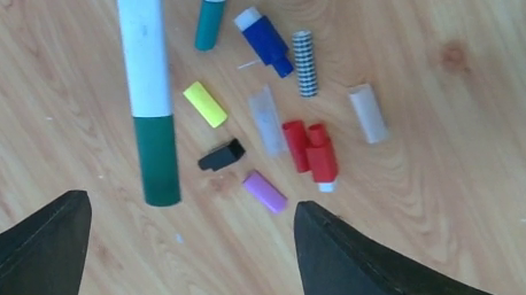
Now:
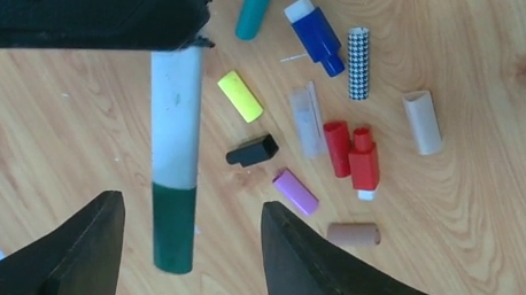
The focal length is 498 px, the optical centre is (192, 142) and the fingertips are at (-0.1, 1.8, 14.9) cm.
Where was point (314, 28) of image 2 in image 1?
[262, 34]
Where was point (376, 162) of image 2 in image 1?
[332, 155]
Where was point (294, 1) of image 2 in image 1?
[242, 11]
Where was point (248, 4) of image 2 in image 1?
[203, 17]
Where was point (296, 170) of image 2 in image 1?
[263, 170]
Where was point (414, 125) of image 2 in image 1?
[359, 116]
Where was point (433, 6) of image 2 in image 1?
[363, 5]
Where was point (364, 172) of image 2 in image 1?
[322, 165]
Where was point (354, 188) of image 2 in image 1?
[315, 182]
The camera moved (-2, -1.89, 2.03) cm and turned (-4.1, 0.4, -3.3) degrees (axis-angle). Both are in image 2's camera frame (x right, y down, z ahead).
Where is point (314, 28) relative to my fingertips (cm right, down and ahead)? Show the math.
In image 1: (262, 34)
Lens distortion: small
Without the rotation = (262, 34) rotated by (4.1, -0.4, 3.3) degrees = (267, 0)
Parallax in x = 267 - 314 = -47 px
Pixels from centre = 267 - 192 = 75 px
Depth = (focal length × move right - pixels from centre × move ahead) / parallax = (498 × (-2) - 75 × 2.03) / (-47) = (-996 - 152.25) / (-47) = -1148.25 / (-47) = 24.4 cm
Right of the camera = (x - centre x) × depth / focal length = (314 - 192) × 24.4 / 498 = 6.0 cm
Down from the camera = (y - centre y) × depth / focal length = (28 - 142) × 24.4 / 498 = -5.6 cm
From the fingertips = (right, down, depth) - fingertips = (6.0, -5.6, 24.4) - (-0.1, 1.8, 14.9) = (6.1, -7.4, 9.5) cm
Would the fingertips close on that exact spot? no
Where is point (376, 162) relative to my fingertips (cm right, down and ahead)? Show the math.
In image 1: (332, 155)
Lens distortion: small
Without the rotation = (332, 155) rotated by (4.1, -0.4, 3.3) degrees = (328, 127)
Parallax in x = 328 - 376 = -48 px
Pixels from centre = 328 - 192 = 136 px
Depth = (focal length × move right - pixels from centre × move ahead) / parallax = (498 × (-2) - 136 × 2.03) / (-48) = (-996 - 276.08) / (-48) = -1272.08 / (-48) = 26.5 cm
Right of the camera = (x - centre x) × depth / focal length = (376 - 192) × 26.5 / 498 = 9.8 cm
Down from the camera = (y - centre y) × depth / focal length = (162 - 142) × 26.5 / 498 = 1.1 cm
From the fingertips = (right, down, depth) - fingertips = (9.8, 1.1, 26.5) - (-0.1, 1.8, 14.9) = (9.9, -0.7, 11.6) cm
Would the fingertips close on that exact spot? no
